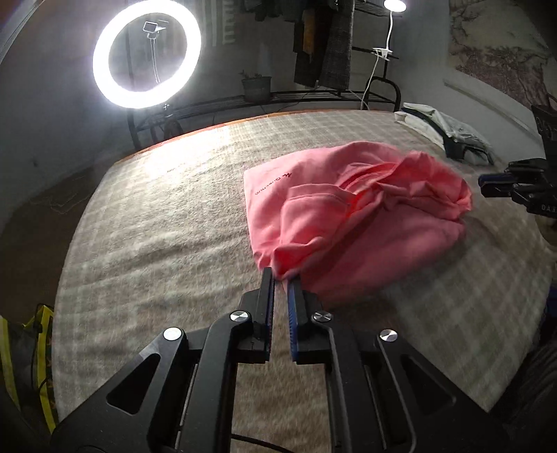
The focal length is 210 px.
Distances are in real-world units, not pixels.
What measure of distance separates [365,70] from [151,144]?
63.92 inches

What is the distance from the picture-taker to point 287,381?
117 mm

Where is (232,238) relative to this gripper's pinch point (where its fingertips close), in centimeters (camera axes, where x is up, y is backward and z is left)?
(1.7, -7.9, 4.6)

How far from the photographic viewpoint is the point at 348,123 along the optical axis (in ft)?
1.398

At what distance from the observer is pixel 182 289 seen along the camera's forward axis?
6.69 inches

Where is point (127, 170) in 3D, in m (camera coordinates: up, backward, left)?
(0.103, -0.350, 0.309)

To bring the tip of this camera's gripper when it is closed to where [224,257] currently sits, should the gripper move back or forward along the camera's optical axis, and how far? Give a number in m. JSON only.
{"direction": "forward", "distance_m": 0.064}

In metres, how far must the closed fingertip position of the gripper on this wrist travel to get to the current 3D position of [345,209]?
0.073

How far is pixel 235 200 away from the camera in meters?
0.251

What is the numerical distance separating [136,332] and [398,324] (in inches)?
8.79

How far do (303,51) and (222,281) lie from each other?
107.9 centimetres

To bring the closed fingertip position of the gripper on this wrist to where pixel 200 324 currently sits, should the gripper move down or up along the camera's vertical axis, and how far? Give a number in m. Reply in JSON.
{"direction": "down", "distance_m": 0.048}

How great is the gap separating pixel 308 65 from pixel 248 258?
3.590 ft

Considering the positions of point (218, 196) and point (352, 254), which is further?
point (218, 196)

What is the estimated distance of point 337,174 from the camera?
22.4cm

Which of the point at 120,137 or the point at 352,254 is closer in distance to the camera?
the point at 352,254

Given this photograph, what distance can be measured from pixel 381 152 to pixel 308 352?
0.865 feet

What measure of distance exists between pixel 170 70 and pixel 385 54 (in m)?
1.062

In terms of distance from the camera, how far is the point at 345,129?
39.7 centimetres

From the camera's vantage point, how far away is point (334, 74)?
759 millimetres

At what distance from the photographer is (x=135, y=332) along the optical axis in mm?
139

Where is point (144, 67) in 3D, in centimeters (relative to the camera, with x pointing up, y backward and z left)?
(30.1, -27.4, 26.2)

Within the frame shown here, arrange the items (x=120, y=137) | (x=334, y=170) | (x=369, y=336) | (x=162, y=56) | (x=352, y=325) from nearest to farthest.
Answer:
(x=369, y=336)
(x=352, y=325)
(x=334, y=170)
(x=162, y=56)
(x=120, y=137)

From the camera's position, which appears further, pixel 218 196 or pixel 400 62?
pixel 400 62

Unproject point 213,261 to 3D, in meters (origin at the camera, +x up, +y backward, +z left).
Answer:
(-0.038, -0.191, 0.061)

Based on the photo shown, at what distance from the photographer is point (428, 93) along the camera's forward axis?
1.026m

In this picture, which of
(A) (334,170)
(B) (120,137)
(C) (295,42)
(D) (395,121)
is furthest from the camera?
(B) (120,137)
